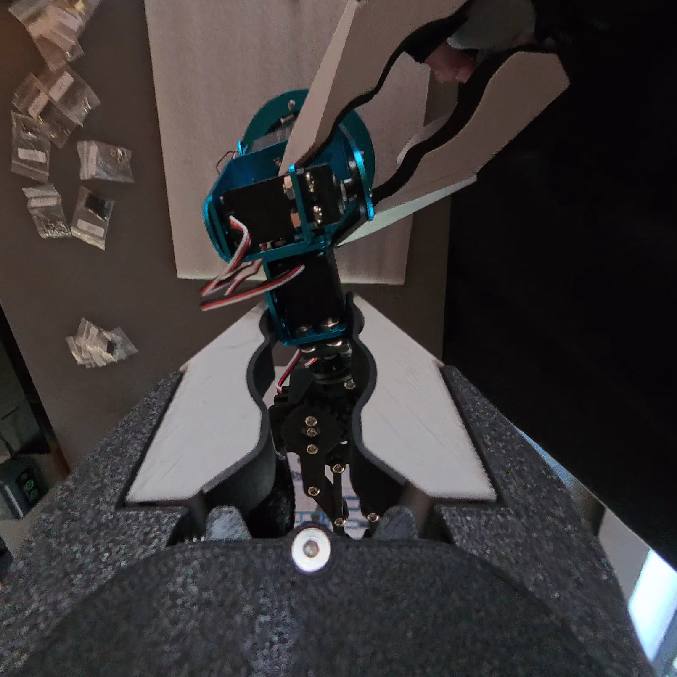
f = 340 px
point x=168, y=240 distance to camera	393mm.
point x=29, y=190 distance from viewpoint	361mm.
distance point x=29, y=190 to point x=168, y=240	162mm.
